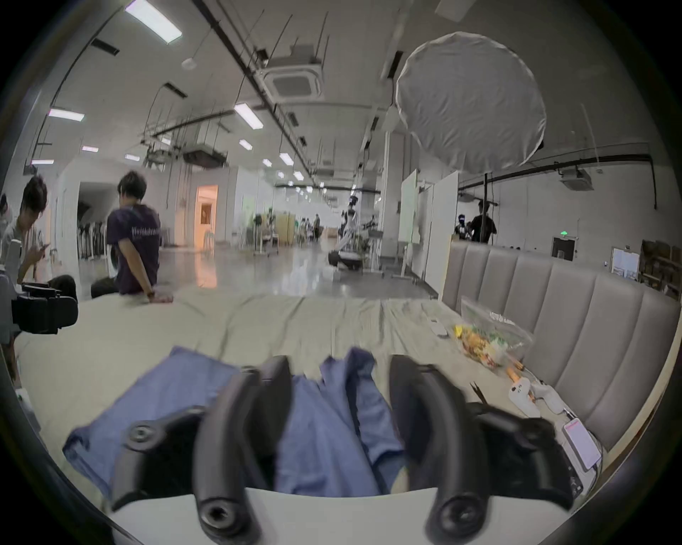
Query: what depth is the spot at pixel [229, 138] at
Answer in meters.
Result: Approx. 5.46 metres.
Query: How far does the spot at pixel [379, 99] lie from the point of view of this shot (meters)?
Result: Approx. 3.70 metres.
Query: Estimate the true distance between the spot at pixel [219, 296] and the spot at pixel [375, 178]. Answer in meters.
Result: Approx. 7.17 metres.
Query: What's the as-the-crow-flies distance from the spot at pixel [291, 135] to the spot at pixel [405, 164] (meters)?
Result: Approx. 4.04 metres.
